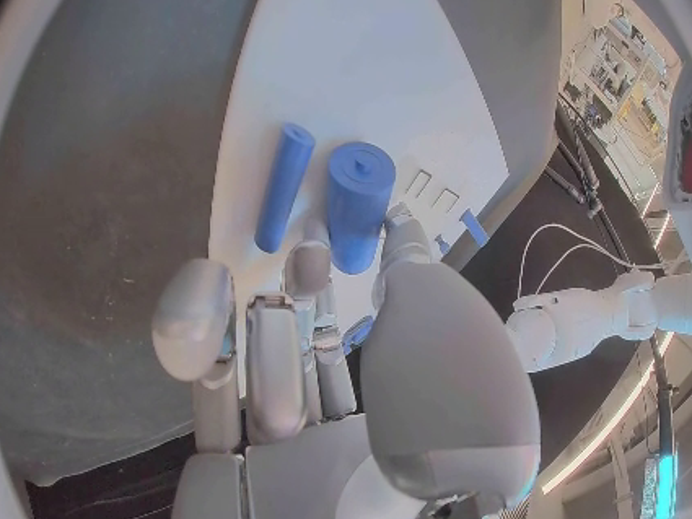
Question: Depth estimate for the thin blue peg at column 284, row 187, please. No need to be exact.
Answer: The depth is 8 cm.

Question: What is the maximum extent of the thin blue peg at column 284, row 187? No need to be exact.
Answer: 5 cm, roughly.

